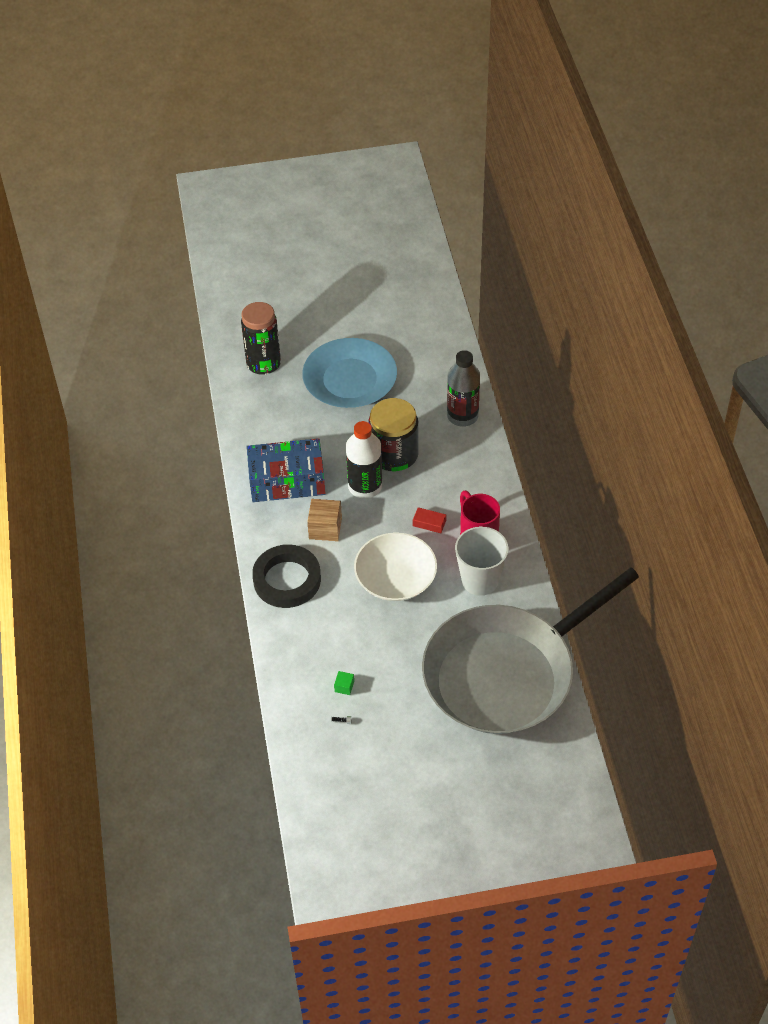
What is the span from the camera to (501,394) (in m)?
3.759

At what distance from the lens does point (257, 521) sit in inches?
110.59

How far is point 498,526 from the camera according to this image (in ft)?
8.900

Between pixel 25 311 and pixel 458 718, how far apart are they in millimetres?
1407

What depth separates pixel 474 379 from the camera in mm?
2849

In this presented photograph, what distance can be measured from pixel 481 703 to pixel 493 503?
35.1cm

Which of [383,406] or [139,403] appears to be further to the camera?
[139,403]

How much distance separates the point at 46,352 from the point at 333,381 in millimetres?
965

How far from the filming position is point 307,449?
2.823 m

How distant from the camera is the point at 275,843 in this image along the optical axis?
3.224 metres

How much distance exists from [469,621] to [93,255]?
6.755ft

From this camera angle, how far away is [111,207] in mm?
4388

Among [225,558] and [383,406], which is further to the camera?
[225,558]

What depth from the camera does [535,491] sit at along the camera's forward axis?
3533 mm

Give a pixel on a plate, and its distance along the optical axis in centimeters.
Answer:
[349, 372], 301.4 centimeters

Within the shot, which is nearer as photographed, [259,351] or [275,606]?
[275,606]

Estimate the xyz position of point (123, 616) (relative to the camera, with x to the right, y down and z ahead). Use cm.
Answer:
(-57.6, 23.1, 356.6)

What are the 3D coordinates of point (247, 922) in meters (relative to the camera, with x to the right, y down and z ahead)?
(-0.264, 0.795, 3.123)
